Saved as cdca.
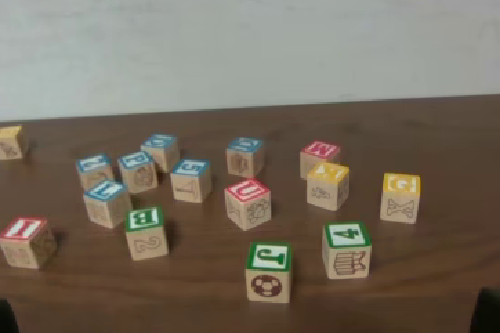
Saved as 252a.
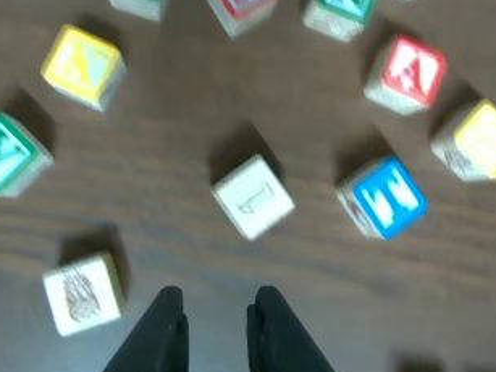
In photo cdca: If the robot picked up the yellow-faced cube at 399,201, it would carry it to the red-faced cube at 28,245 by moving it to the left in the frame.
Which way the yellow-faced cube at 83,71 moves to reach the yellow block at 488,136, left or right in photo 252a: right.
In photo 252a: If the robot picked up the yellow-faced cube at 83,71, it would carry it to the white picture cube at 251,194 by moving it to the right in the frame.
